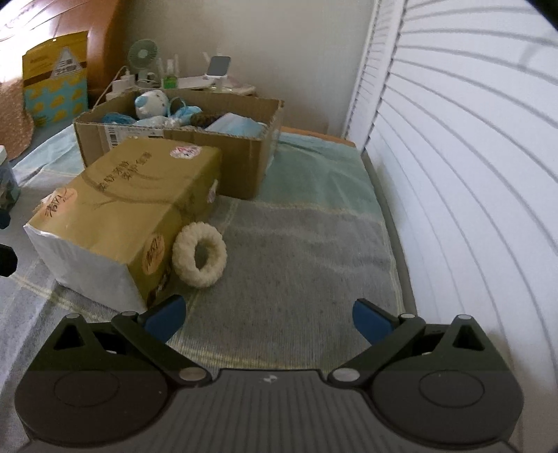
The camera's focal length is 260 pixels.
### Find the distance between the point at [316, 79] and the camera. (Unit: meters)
0.785 m

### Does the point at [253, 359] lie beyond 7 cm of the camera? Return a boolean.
true

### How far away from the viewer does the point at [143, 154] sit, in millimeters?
176 mm

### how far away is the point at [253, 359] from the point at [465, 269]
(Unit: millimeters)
148 mm

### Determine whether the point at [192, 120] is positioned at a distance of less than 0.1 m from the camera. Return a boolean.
false

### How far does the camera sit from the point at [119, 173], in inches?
6.1 in

